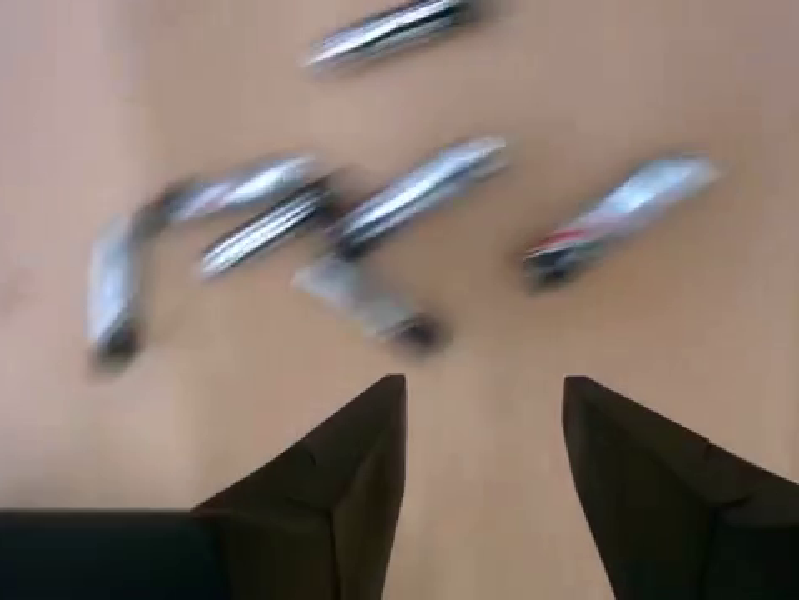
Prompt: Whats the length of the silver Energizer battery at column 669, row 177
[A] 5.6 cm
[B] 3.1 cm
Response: [A] 5.6 cm

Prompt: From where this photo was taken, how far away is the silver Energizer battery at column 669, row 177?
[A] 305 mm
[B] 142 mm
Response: [B] 142 mm

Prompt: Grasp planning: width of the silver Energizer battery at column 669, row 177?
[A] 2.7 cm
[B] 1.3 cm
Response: [B] 1.3 cm

